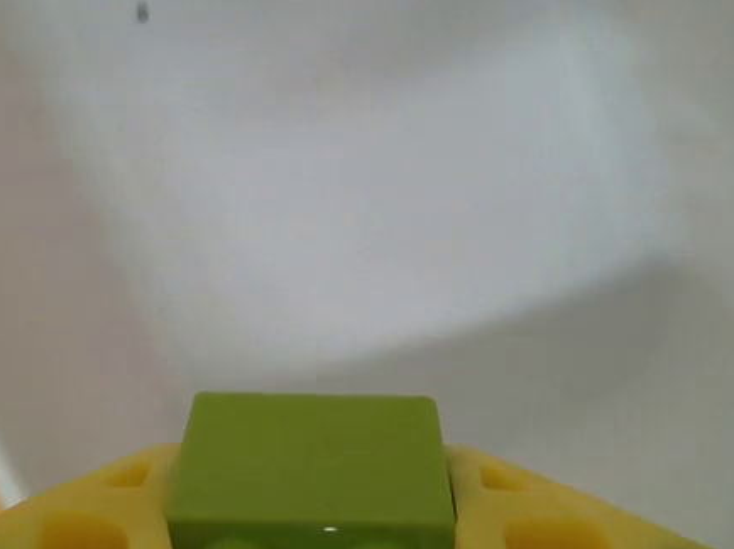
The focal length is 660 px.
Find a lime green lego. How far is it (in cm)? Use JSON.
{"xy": [310, 510], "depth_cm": 6.7}
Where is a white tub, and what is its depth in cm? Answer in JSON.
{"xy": [472, 120], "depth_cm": 16.3}
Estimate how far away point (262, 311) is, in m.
0.183
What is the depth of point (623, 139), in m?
0.158
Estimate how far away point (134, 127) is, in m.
0.177
